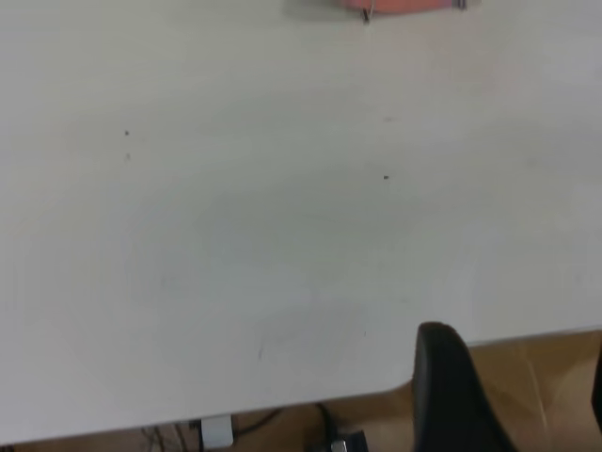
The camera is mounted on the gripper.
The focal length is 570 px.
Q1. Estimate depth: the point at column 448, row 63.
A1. 48.5 cm.

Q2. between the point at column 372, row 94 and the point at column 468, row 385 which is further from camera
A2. The point at column 372, row 94.

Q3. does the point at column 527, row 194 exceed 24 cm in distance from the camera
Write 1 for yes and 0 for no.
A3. 1

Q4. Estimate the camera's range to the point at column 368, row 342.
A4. 41.6 cm.

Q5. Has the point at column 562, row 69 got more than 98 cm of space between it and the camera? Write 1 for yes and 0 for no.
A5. 0

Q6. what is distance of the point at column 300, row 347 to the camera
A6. 41.7 cm.

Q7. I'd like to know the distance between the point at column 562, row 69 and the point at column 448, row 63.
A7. 9.2 cm.

